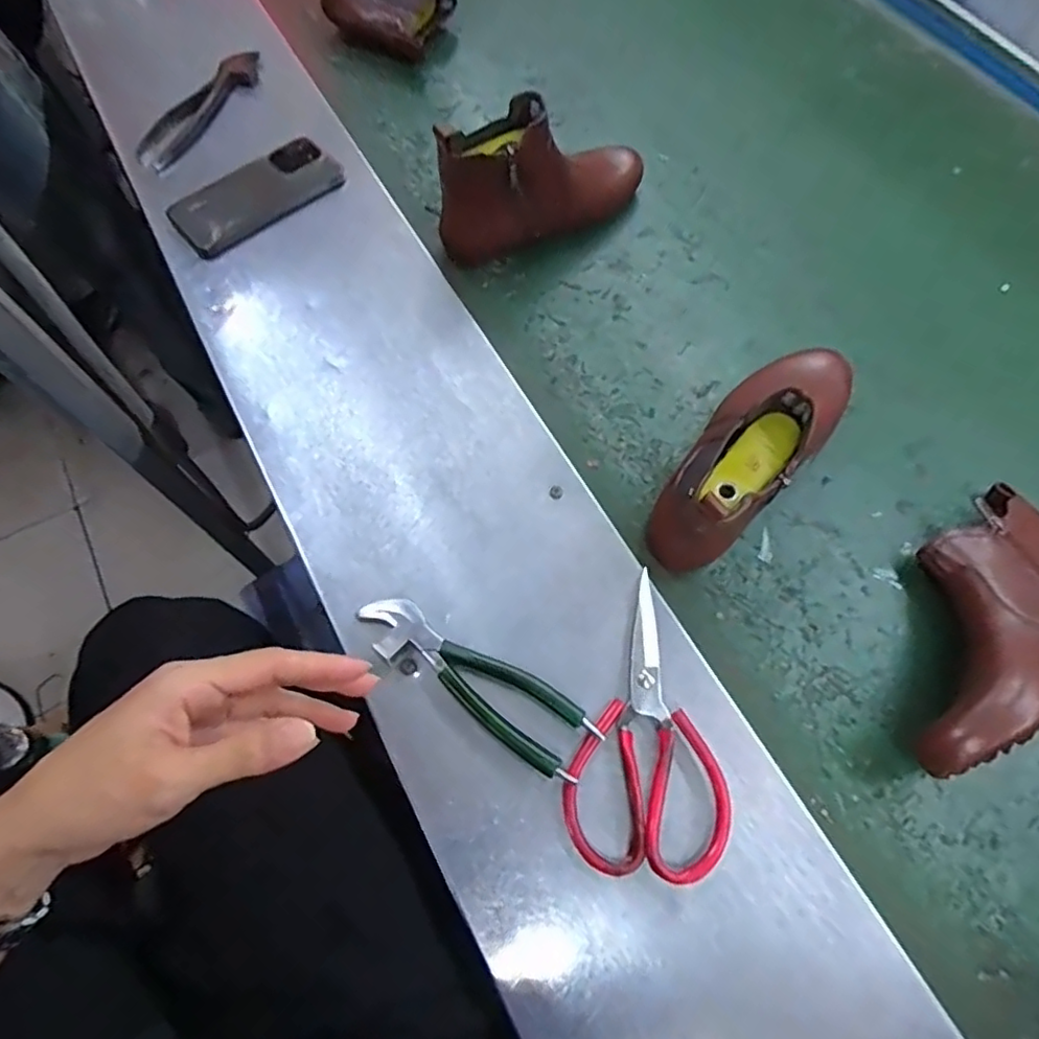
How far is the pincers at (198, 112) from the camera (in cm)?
70.0
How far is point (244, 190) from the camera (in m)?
0.639
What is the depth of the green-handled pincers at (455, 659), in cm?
45.3
